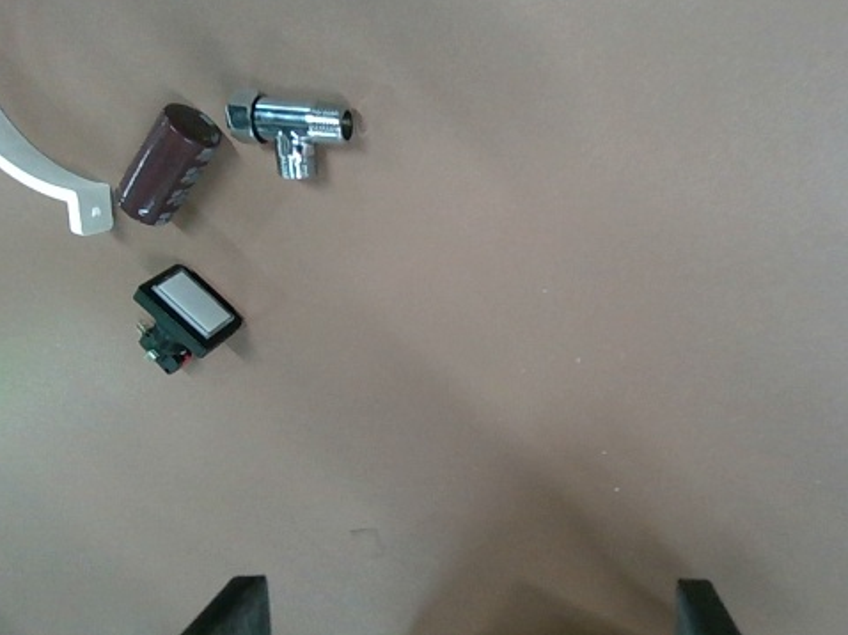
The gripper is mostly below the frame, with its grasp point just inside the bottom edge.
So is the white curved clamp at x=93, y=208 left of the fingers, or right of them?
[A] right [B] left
[B] left
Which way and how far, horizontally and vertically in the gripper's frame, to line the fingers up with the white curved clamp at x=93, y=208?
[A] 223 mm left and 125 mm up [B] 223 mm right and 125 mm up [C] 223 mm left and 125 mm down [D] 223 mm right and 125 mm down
[A] 223 mm left and 125 mm up
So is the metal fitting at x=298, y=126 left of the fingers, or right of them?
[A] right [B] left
[B] left
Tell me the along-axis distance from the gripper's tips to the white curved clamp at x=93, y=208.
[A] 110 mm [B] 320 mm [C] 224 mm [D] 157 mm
[C] 224 mm
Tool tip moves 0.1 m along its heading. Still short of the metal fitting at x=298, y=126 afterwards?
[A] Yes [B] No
[A] Yes
